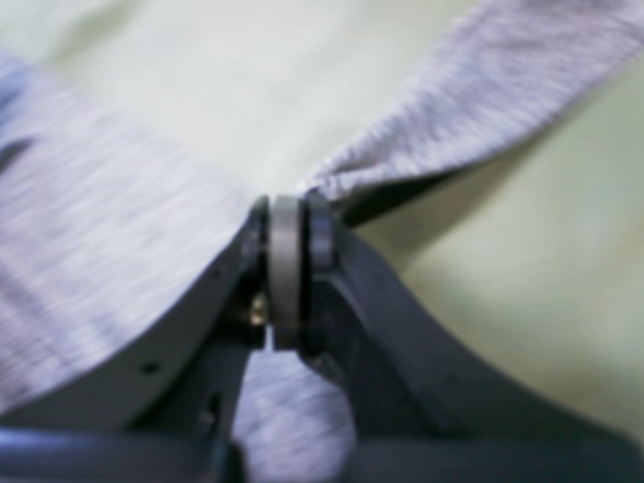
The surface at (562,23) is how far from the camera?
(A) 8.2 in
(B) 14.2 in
(A)
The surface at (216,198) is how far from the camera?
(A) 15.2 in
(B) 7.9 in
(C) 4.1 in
(B)
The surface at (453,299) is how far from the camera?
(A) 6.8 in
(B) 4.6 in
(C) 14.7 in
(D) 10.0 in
(A)
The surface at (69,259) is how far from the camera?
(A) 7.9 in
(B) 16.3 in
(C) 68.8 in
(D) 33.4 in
(A)
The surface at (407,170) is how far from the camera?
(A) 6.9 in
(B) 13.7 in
(A)
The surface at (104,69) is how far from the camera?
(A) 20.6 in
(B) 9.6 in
(B)
